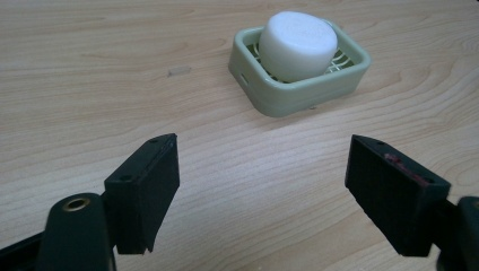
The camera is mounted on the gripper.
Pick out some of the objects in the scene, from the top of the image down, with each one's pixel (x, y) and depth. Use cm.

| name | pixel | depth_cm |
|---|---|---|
| white soap bar | [294, 46] | 19.7 |
| green soap dish | [270, 96] | 20.2 |

